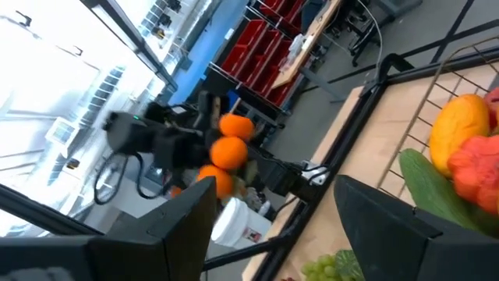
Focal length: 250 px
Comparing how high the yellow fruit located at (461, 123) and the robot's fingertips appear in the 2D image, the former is higher.
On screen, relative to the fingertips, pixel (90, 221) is lower.
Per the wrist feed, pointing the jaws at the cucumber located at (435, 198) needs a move down.
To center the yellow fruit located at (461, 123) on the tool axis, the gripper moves 24.0 cm to the right and 2.8 cm down.
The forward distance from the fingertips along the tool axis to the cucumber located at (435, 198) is 14.1 cm.
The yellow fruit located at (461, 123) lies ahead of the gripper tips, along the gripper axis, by 18.9 cm.
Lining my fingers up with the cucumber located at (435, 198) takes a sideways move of 19.4 cm to the right.
